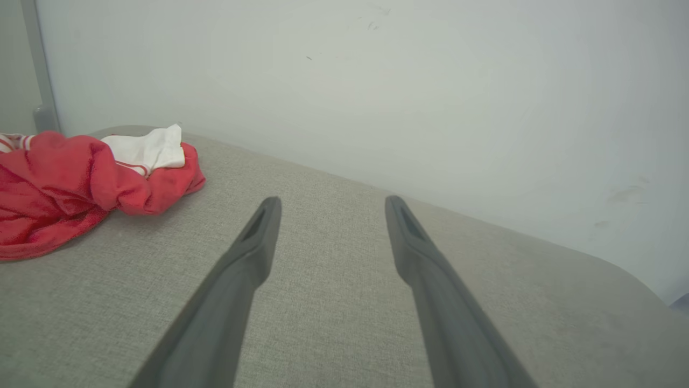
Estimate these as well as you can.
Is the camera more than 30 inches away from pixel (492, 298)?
No.
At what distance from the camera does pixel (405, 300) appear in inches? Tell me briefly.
The camera's distance to pixel (405, 300) comes out to 11.0 inches.
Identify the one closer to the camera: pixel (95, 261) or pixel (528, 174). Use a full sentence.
Pixel (95, 261) and pixel (528, 174) differ in depth, and the closer of them is pixel (95, 261).
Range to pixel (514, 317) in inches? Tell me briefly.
The depth of pixel (514, 317) is 12.0 inches.
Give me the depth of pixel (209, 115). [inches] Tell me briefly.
The distance between the lens and pixel (209, 115) is 24.5 inches.
